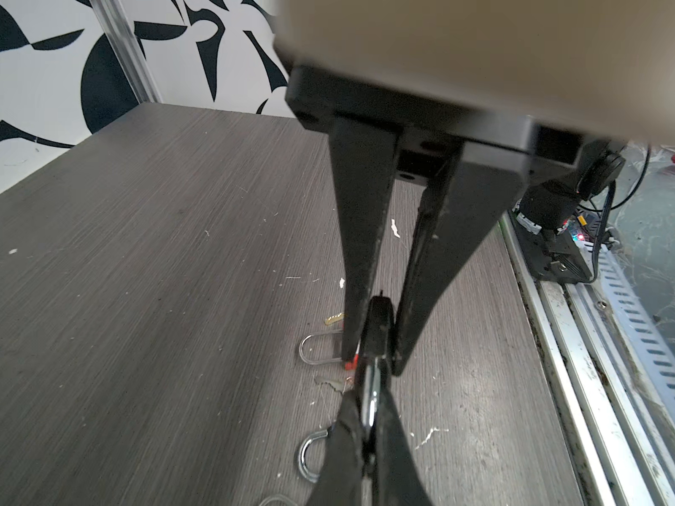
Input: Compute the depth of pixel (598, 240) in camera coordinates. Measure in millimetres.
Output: Roughly 306 mm from the viewpoint.
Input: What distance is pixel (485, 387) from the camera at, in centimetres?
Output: Approximately 25.4 cm.
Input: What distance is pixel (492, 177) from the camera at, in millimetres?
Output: I'd say 72 mm.
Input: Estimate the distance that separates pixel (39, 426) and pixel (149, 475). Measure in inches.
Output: approx 4.1 in
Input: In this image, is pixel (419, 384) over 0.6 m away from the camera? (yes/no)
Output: no
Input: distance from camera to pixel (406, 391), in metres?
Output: Roughly 0.255 m from the viewpoint.
